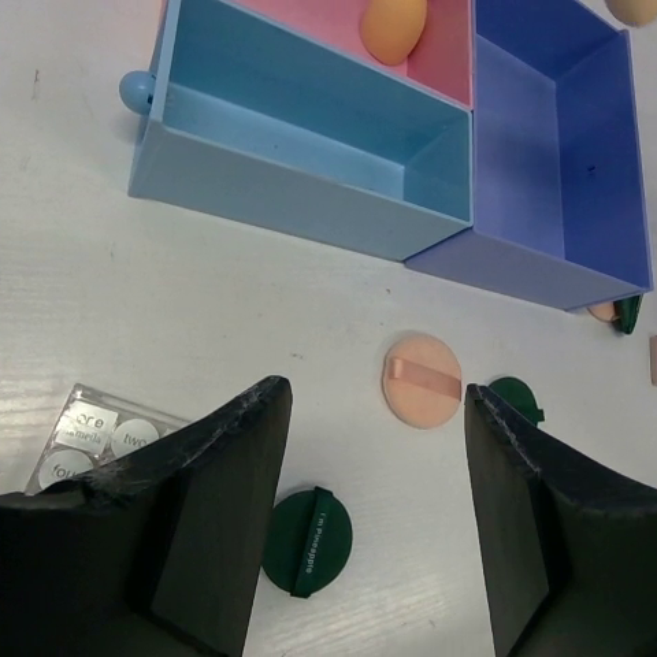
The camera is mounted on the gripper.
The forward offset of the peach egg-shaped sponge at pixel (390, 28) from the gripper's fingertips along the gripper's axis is 11.7 inches.
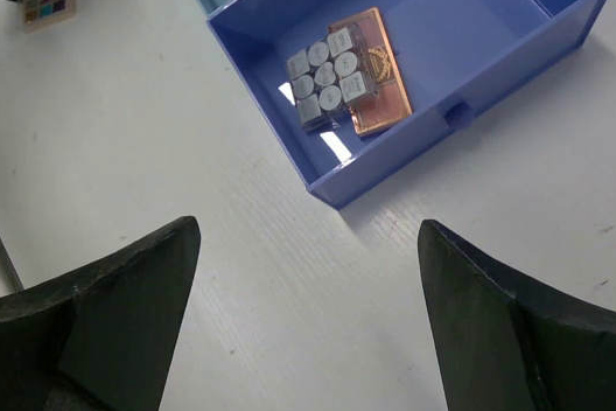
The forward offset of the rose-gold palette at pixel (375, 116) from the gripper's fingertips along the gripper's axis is 7.2 inches.
